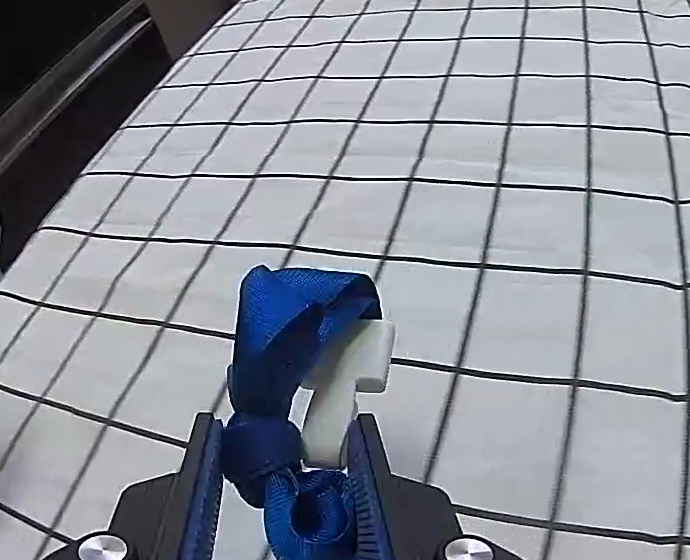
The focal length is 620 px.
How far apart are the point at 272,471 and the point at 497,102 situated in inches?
9.59

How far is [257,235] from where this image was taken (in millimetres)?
266

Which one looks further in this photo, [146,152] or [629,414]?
[146,152]

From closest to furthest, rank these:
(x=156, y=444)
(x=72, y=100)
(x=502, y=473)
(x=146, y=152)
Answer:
(x=502, y=473), (x=156, y=444), (x=146, y=152), (x=72, y=100)

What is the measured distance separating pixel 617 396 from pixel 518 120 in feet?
0.508

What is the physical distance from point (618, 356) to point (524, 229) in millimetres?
68

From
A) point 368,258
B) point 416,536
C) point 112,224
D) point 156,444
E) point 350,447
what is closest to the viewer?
point 416,536

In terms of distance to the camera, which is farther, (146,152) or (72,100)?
(72,100)

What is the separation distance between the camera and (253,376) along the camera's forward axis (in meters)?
0.114

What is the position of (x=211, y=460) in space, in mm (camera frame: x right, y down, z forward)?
(-22, 31, 100)

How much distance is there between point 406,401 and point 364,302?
0.074 m

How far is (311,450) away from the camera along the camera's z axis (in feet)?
0.385

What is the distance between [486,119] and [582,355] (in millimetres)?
143

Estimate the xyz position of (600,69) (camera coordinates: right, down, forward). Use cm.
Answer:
(14.1, -11.4, 30.3)

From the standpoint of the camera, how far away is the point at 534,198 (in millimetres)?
245

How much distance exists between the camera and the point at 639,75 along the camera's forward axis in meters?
0.292

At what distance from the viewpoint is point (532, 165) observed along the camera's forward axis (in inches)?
10.21

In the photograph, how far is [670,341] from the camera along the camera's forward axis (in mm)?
185

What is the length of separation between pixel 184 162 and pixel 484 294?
18.5cm

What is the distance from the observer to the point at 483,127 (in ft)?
0.937

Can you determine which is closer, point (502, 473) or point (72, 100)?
point (502, 473)

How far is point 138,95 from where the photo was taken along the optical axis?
797 mm

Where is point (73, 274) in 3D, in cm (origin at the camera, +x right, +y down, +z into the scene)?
(-13.1, -0.3, 27.7)
